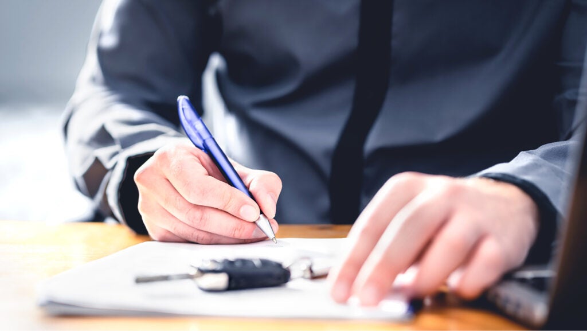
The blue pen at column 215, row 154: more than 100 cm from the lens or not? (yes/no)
no
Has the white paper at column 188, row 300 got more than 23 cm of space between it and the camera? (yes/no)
yes
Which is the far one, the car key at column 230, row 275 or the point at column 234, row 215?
point at column 234, row 215
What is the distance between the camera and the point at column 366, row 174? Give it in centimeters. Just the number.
87.6
